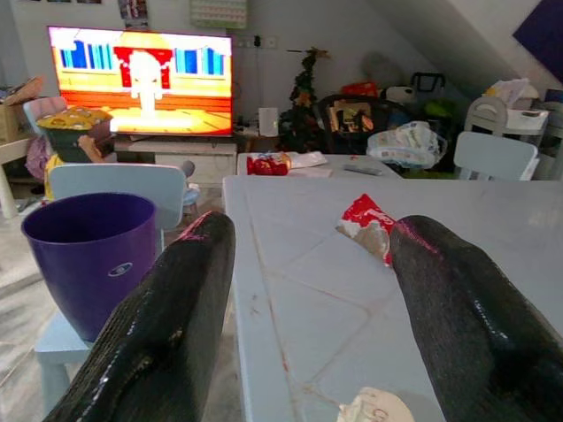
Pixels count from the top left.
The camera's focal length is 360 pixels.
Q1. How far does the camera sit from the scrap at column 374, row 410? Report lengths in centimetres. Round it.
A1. about 22 centimetres

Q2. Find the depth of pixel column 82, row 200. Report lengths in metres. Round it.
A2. about 0.90 metres

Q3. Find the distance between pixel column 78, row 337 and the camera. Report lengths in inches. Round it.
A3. about 34 inches

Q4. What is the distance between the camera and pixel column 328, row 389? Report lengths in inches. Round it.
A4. about 10 inches

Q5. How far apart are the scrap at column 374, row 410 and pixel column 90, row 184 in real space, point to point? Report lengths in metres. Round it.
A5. about 0.99 metres

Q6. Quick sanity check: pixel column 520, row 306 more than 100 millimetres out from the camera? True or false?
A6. false

